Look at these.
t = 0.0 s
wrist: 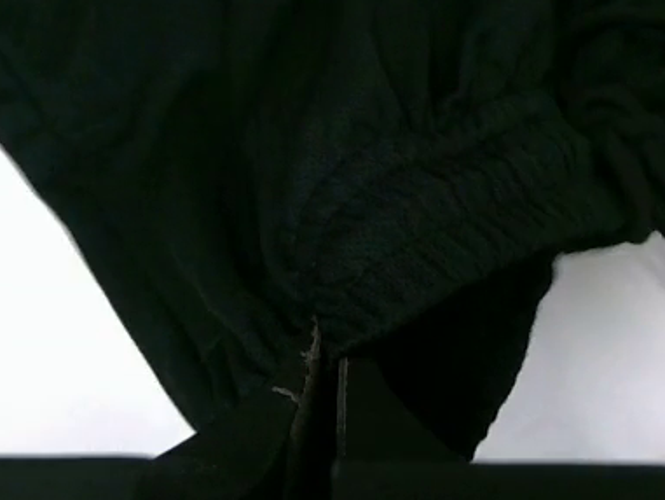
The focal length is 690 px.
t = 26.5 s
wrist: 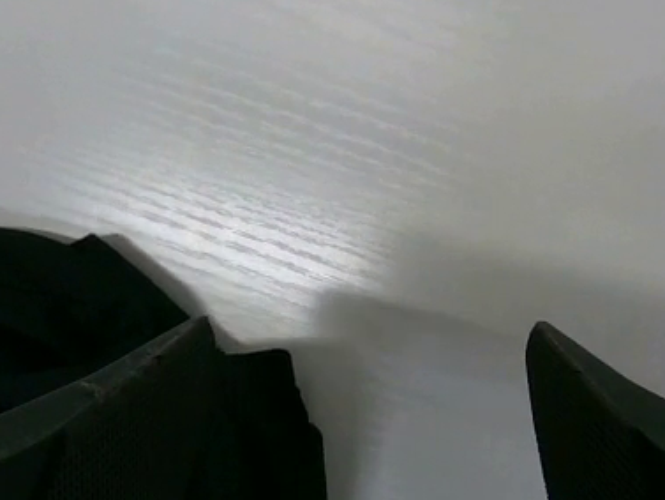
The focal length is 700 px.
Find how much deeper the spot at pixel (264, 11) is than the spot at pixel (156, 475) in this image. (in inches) 3.1
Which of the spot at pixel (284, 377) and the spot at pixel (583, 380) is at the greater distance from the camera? spot at pixel (284, 377)
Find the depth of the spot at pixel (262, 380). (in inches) 7.6
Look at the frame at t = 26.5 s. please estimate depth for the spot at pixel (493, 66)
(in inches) 7.1
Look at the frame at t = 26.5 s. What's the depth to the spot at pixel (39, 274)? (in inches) 8.1
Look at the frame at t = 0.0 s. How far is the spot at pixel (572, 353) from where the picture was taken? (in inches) 11.9
